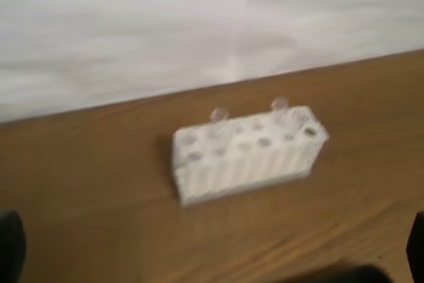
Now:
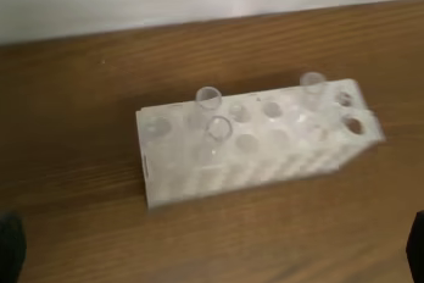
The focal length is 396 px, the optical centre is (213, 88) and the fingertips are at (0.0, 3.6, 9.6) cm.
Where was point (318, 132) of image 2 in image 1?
[289, 136]
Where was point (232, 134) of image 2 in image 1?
[235, 140]
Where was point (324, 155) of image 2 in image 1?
[295, 154]
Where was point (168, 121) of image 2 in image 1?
[194, 135]
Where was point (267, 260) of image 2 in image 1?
[267, 235]
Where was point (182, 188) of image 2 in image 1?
[205, 181]
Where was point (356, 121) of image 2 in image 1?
[312, 129]
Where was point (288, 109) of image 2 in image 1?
[268, 124]
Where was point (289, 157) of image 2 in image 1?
[272, 154]
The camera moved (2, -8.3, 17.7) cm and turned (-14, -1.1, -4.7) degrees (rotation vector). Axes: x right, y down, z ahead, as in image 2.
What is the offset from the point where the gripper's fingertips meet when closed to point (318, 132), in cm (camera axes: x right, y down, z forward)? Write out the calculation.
Match in image 1: (289, 136)
Lens distortion: small
Corrected for the turn = (289, 136) rotated by (14, 1.1, 4.7) degrees = (297, 45)
Shift in y = 45 - 132 = -87 px
Pixels from centre = 45 - 88 = -43 px
Depth = (focal length · move down - pixels from centre · move ahead) / shift = (396 · (-8.3) - (-43) · 17.7) / (-87) = (-3286.8 - (-761.1)) / (-87) = -2525.7 / (-87) = 29.0 cm
Right of the camera = (x - centre x) · depth / focal length = (318 - 213) · 29.0 / 396 = 7.7 cm
Down from the camera = (y - centre y) · depth / focal length = (132 - 88) · 29.0 / 396 = 3.2 cm
From the fingertips = (right, down, depth) - fingertips = (7.7, 3.2, 29.0) - (0.0, 3.6, 9.6) = (7.7, -0.4, 19.4) cm
Between the fingers? no
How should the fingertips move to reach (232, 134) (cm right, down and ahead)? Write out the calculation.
Match in image 1: (235, 140)
Lens distortion: small
Corrected for the turn = (235, 140) rotated by (14, 1.1, 4.7) degrees = (242, 45)
Shift in y = 45 - 134 = -89 px
Pixels from centre = 45 - 88 = -43 px
Depth = (focal length · move down - pixels from centre · move ahead) / shift = (396 · (-8.3) - (-43) · 17.7) / (-89) = (-3286.8 - (-761.1)) / (-89) = -2525.7 / (-89) = 28.4 cm
Right of the camera = (x - centre x) · depth / focal length = (232 - 213) · 28.4 / 396 = 1.4 cm
Down from the camera = (y - centre y) · depth / focal length = (134 - 88) · 28.4 / 396 = 3.3 cm
From the fingertips = (right, down, depth) - fingertips = (1.4, 3.3, 28.4) - (0.0, 3.6, 9.6) = (1.4, -0.3, 18.8) cm
Between the fingers? no
